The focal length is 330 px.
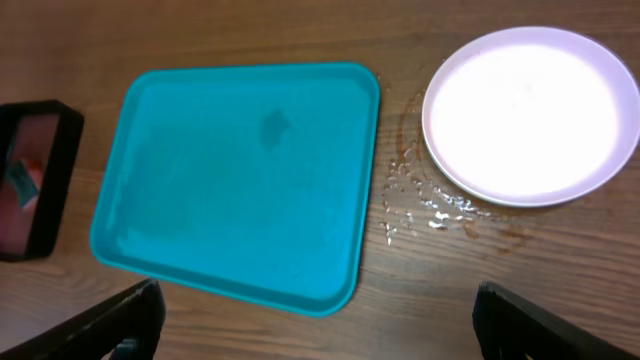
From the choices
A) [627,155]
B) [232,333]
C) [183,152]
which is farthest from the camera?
[183,152]

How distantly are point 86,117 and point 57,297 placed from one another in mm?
301

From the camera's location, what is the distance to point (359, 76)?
1.312 ft

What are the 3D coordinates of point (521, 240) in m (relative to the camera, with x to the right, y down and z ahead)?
(0.200, 0.061, 0.316)

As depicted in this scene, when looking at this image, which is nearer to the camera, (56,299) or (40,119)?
(56,299)

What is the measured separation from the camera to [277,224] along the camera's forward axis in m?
0.40

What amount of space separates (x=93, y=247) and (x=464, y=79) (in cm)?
54.4

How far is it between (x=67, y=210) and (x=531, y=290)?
66.0cm

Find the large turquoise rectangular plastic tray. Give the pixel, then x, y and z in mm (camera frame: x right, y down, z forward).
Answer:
(240,170), at (-103, -11, 436)

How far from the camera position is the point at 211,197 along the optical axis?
1.449 feet

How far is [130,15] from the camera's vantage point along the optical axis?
1.951 feet

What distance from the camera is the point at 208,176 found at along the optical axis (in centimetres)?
45.1

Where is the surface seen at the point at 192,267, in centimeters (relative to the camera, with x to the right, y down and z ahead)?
(-16.5, 11.8, 42.8)

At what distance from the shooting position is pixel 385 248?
0.36 m

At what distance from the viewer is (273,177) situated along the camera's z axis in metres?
0.42

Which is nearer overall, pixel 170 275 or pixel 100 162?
pixel 170 275

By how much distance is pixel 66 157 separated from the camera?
21.16 inches

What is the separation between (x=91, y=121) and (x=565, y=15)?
702 mm
